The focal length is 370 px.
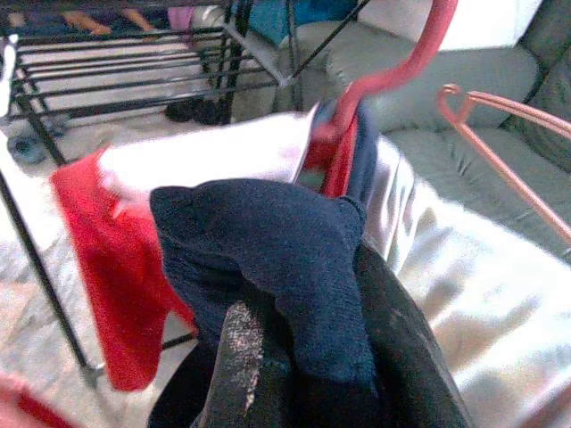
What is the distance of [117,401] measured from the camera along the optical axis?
26.66 inches

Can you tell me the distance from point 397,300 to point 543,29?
3.381 ft

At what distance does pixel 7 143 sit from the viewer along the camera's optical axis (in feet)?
3.583

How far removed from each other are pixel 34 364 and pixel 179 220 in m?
0.853

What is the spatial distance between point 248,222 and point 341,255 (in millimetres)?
17

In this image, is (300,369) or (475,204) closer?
(300,369)

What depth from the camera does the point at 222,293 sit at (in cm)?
8.3

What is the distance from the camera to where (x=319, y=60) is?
694 mm

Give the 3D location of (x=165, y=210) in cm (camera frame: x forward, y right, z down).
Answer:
(8.0, -2.7, -0.1)

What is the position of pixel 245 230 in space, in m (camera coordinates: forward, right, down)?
(0.062, -0.007, 0.003)

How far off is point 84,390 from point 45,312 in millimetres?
215

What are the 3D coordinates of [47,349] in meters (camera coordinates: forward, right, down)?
(0.733, -0.496, 0.281)

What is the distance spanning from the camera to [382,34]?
77.8 cm

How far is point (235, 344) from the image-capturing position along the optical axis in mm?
60

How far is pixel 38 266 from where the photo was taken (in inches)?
23.38

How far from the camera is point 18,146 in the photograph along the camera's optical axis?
1093mm

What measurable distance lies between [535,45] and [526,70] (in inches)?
2.47

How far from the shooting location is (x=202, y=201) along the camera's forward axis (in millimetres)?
72

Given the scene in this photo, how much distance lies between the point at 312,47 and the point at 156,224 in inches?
28.32

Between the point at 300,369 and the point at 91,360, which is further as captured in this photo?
the point at 91,360

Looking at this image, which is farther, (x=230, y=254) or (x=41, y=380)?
(x=41, y=380)
